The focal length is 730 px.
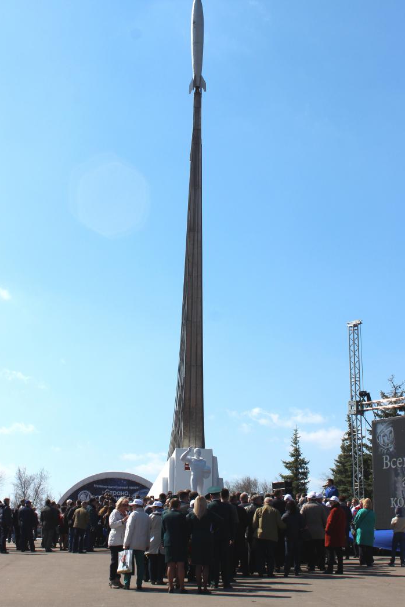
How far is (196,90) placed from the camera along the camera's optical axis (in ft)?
110

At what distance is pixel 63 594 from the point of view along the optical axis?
8742 mm

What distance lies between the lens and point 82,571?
12.0 m

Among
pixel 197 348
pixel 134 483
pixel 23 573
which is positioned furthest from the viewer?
pixel 134 483

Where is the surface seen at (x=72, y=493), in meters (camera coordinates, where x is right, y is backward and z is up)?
(-8.73, -49.02, -12.81)

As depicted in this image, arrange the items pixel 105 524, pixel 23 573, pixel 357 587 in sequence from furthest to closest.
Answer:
pixel 105 524, pixel 23 573, pixel 357 587

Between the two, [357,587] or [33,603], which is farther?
[357,587]

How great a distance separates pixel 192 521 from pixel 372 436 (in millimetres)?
12312

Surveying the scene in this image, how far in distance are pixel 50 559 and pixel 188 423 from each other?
15298mm

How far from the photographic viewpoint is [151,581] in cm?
1033

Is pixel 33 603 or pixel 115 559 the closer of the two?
pixel 33 603

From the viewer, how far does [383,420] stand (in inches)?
793

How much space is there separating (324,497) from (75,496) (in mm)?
38915

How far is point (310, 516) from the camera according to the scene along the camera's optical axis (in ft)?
38.5

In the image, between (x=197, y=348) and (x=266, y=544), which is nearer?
(x=266, y=544)

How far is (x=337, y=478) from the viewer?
49.0 meters

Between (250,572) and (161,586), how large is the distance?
2.18 m

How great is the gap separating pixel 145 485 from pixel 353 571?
129 ft

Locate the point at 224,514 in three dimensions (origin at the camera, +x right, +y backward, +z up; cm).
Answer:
(29, -955, -278)

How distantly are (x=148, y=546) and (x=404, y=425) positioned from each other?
1145 centimetres

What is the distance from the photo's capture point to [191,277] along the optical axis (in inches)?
1245

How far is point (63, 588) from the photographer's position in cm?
945

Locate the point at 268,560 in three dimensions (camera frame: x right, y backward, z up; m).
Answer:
(1.01, -10.99, -3.90)
